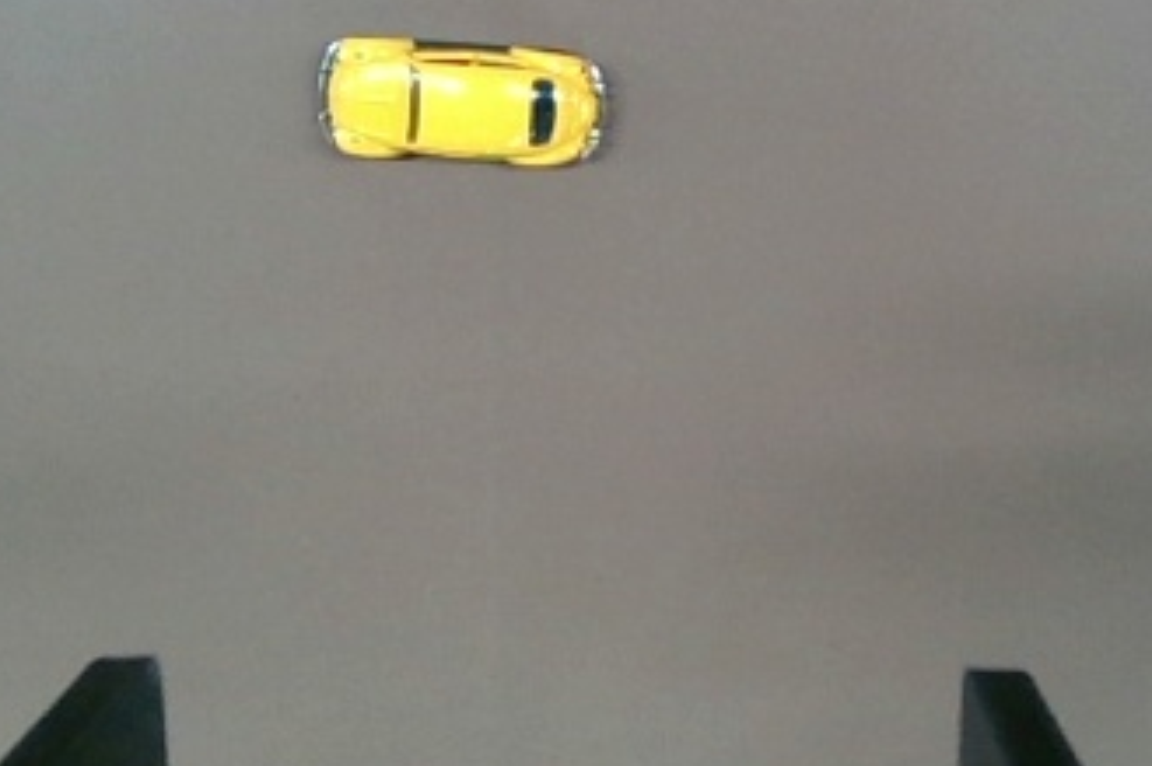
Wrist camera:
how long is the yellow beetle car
11 centimetres
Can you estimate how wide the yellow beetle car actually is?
4 centimetres
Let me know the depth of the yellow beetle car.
52 centimetres
